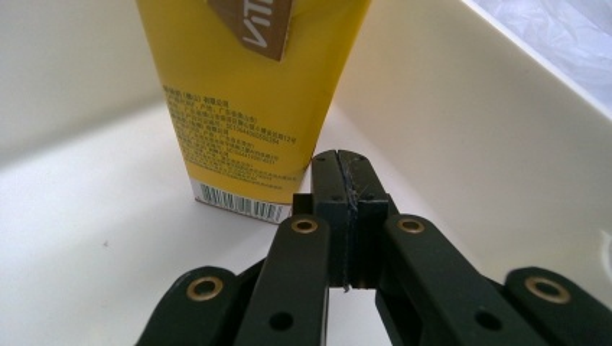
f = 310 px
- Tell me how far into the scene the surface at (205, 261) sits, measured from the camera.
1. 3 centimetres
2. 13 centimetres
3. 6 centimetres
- 2
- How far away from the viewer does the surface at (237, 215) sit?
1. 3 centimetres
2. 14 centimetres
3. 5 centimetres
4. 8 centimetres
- 2
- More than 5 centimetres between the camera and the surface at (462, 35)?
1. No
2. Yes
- 2
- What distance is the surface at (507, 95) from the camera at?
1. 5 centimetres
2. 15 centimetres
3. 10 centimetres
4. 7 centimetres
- 3
